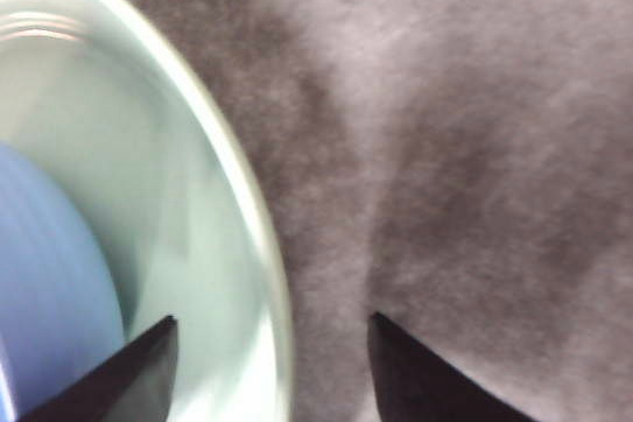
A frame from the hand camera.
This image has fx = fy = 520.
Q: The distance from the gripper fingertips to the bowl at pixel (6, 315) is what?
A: 5.7 centimeters
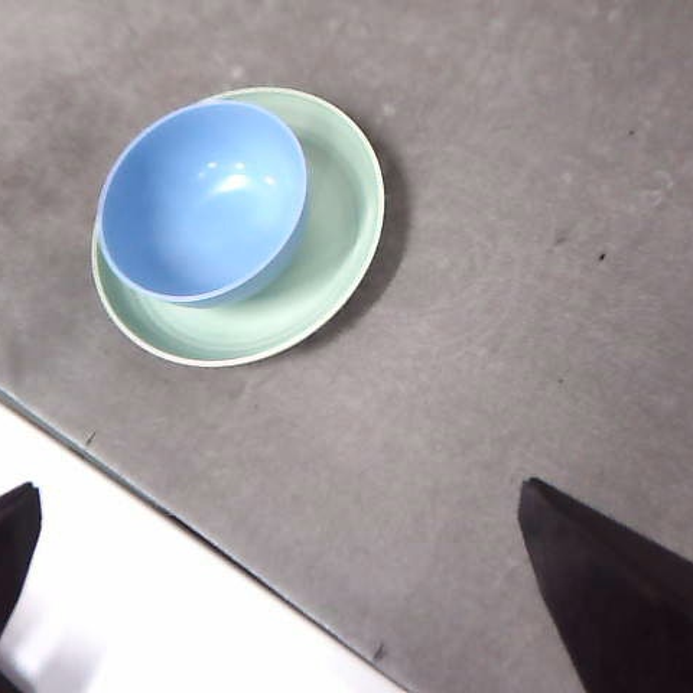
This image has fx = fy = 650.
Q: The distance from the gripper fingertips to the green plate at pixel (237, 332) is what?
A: 29.4 centimeters
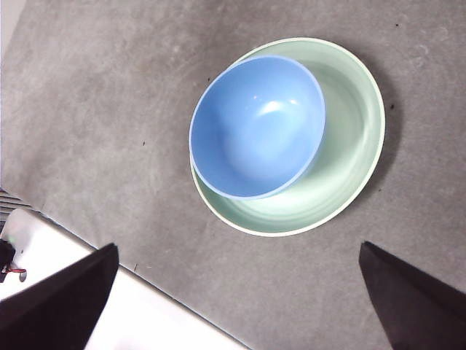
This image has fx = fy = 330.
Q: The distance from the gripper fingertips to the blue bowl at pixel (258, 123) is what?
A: 24.8 centimeters
